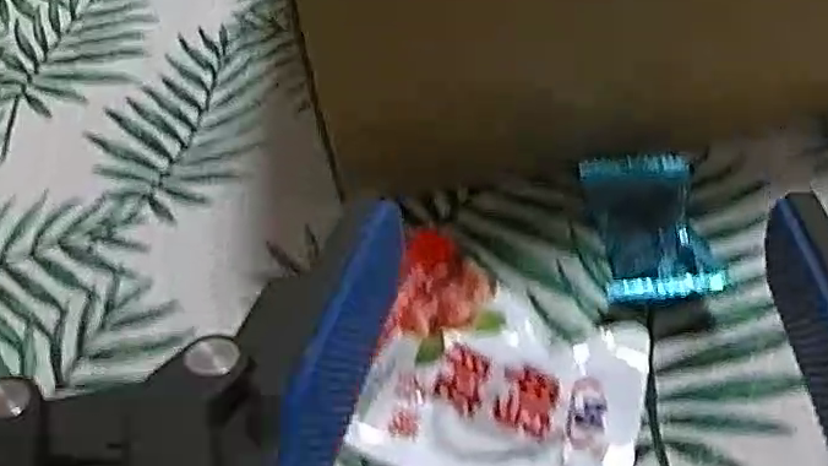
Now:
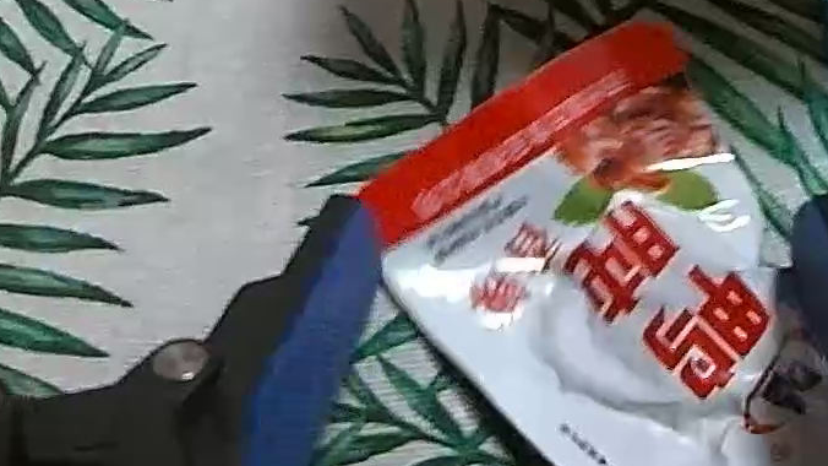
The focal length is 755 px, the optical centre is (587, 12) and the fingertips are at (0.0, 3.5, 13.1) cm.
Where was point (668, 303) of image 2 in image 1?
[499, 394]
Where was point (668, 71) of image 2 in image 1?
[448, 256]
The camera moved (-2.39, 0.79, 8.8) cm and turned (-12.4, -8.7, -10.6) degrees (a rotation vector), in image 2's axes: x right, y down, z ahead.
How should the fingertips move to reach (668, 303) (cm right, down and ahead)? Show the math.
In image 1: (499, 394)
Lens distortion: too large to triangulate
Depth by eye ≈ 11.4 cm
Right of the camera ≈ 1.3 cm
Down from the camera ≈ 4.7 cm
From the fingertips = (right, down, depth) - fingertips = (1.3, 4.7, 11.4) - (0.0, 3.5, 13.1) = (1.3, 1.2, -1.7) cm
Would the fingertips close on that exact spot? yes
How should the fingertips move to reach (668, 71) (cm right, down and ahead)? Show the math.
In image 1: (448, 256)
Lens distortion: too large to triangulate
Depth by eye ≈ 13.8 cm
Right of the camera = (x - centre x) * depth / focal length = (668 - 587) * 13.8 / 755 = 1.5 cm
Down from the camera = (y - centre y) * depth / focal length = (71 - 12) * 13.8 / 755 = 1.1 cm
From the fingertips = (right, down, depth) - fingertips = (1.5, 1.1, 13.8) - (0.0, 3.5, 13.1) = (1.5, -2.4, 0.7) cm
Would the fingertips close on that exact spot? no
